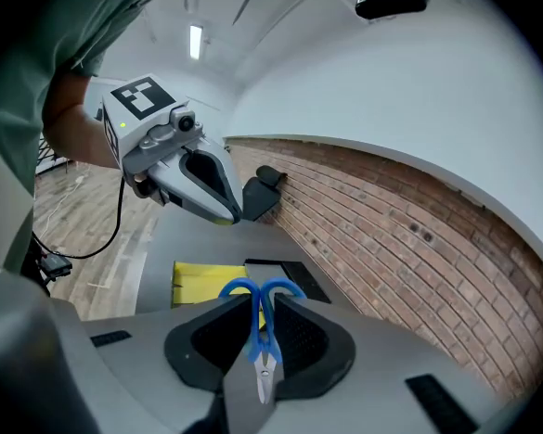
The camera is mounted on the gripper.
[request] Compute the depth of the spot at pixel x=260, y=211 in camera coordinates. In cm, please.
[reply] ~103.7 cm
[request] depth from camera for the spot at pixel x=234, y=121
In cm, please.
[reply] ~265.3 cm
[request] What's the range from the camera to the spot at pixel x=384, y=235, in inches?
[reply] ~20.5 in
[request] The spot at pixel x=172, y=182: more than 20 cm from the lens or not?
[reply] Nope
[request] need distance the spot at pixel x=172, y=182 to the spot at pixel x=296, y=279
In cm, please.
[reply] ~43.2 cm
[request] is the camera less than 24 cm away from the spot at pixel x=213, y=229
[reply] Nope
